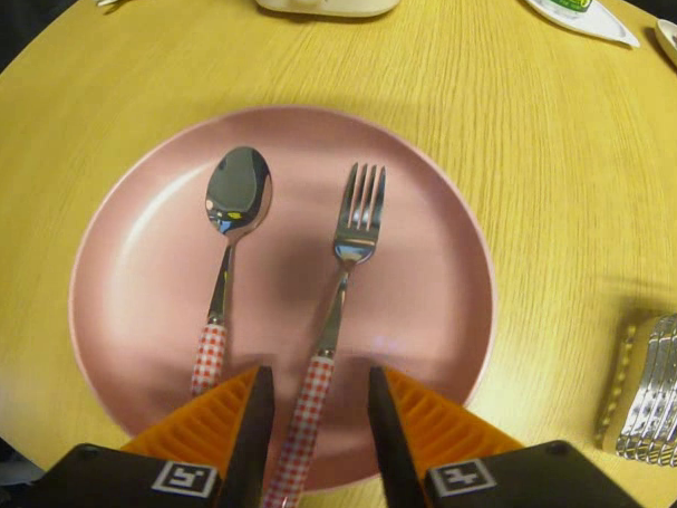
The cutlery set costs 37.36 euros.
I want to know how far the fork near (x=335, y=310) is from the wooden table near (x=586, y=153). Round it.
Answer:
approx 20 centimetres
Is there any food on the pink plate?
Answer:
No, the plate has no food on it, only cutlery.
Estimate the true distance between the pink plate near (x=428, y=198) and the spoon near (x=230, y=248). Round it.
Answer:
Approximately 10 centimetres.
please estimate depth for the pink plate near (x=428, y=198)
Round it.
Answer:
17 centimetres.
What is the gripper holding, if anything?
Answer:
The gripper does not appear to be holding anything.
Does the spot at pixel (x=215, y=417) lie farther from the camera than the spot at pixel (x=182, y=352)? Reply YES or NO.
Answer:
NO
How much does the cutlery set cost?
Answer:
37.36 euros
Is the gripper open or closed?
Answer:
It is open.
